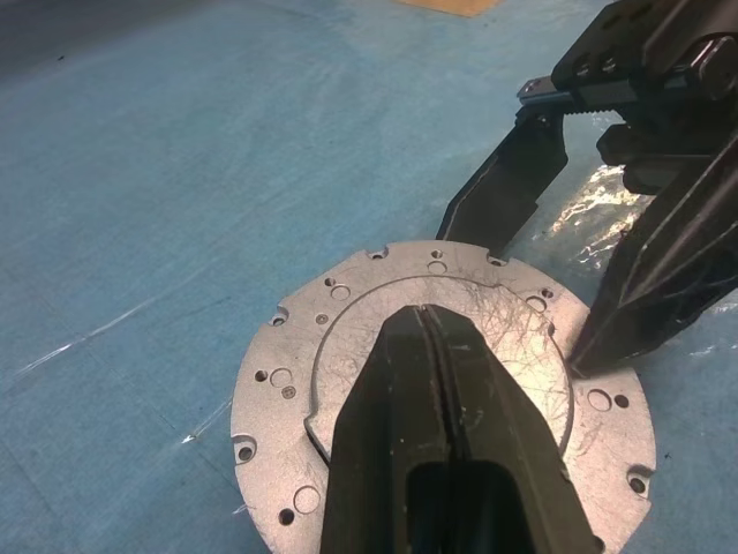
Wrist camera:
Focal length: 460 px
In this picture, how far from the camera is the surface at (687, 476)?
around 12.7 cm
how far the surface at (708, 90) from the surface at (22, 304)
around 23.3 cm
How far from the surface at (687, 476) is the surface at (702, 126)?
around 10.0 cm
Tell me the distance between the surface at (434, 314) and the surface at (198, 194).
around 15.7 cm
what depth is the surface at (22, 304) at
around 17.1 cm
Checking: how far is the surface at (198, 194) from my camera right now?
around 21.1 cm
